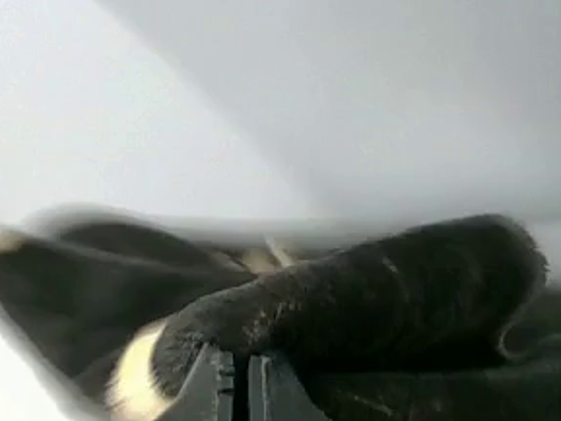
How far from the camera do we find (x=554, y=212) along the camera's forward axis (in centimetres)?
85.2

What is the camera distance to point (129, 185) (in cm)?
99.0

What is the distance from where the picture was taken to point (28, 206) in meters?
0.93

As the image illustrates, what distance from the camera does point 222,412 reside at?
0.334 ft

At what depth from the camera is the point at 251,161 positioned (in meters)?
1.07

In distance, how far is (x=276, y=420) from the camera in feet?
0.33

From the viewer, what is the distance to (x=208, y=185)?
1.04 m
